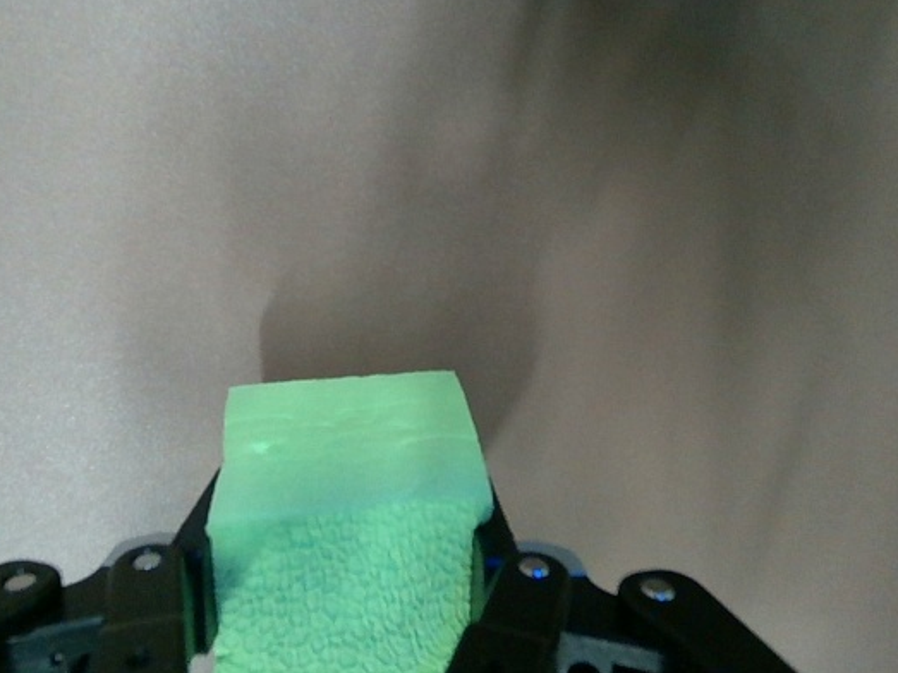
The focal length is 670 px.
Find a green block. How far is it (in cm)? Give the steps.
Pixel: (352, 495)
Edges: (208, 526), (476, 526)
Size in pixels = 476 - 208 = 268 px
True size ≈ 5.2 cm
Distance from the camera = focal length · true size / size in pixels = 670 · 5.2 / 268 = 13.0 cm
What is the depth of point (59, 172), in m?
0.175
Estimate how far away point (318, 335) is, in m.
0.196
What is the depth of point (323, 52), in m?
0.180
